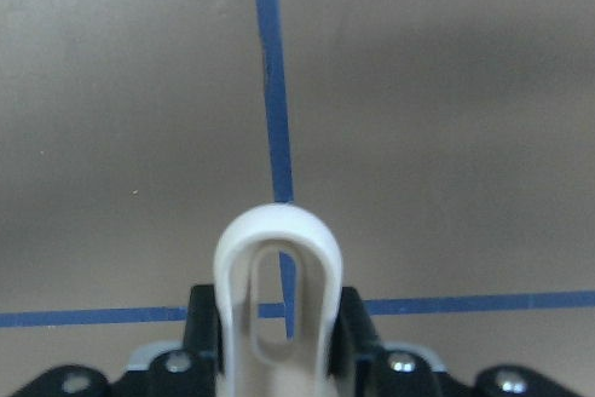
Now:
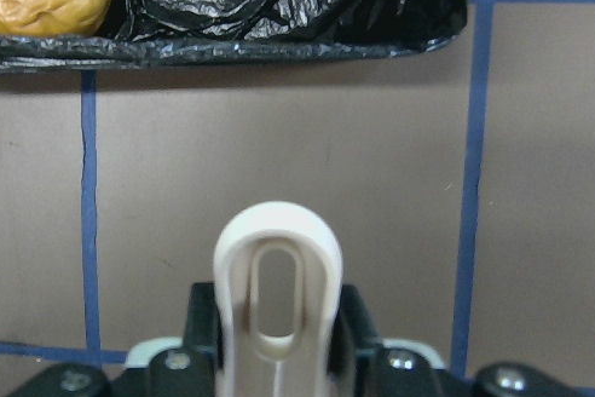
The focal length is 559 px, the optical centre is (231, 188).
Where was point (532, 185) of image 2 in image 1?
out of view
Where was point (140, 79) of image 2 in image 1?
out of view
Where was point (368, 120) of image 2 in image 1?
out of view
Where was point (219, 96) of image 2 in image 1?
out of view
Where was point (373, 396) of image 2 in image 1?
on the gripper
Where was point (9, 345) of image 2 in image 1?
out of view
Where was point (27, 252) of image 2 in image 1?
out of view
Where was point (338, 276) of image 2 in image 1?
moved
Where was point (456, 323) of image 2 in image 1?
out of view
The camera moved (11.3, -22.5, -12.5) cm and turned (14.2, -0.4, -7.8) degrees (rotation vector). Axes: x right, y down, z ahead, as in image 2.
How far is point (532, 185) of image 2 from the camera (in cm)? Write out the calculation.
In image 1: out of view, so can't triangulate
Depth ≈ 31.8 cm
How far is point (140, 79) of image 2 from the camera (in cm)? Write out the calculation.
In image 1: out of view, so can't triangulate
Depth ≈ 34.3 cm
